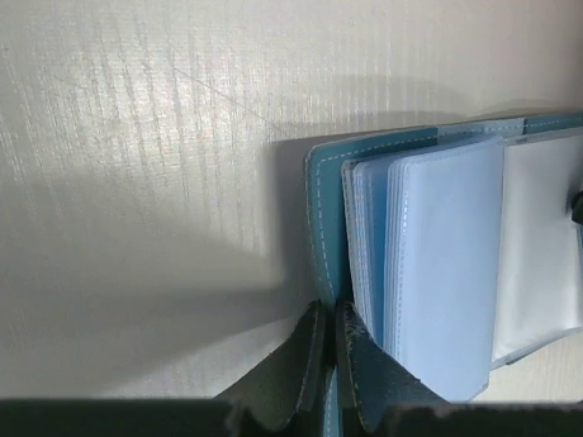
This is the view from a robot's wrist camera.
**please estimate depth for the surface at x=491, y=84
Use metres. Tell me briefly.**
The camera is 0.170 m from the surface at x=491, y=84.

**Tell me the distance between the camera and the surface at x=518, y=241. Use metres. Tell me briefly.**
I'd estimate 0.182 m.

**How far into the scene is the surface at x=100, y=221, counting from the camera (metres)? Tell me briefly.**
Around 0.117 m.

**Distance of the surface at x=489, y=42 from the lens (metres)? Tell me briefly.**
0.166 m or so.

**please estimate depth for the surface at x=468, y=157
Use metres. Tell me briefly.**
Roughly 0.147 m.

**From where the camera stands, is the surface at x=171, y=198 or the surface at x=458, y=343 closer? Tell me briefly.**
That's the surface at x=171, y=198.

